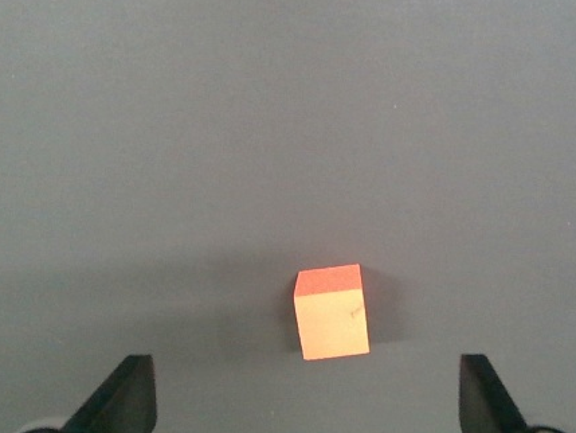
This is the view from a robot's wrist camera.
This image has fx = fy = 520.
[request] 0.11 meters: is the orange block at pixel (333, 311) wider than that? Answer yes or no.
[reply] no
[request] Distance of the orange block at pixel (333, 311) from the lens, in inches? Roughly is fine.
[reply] 18
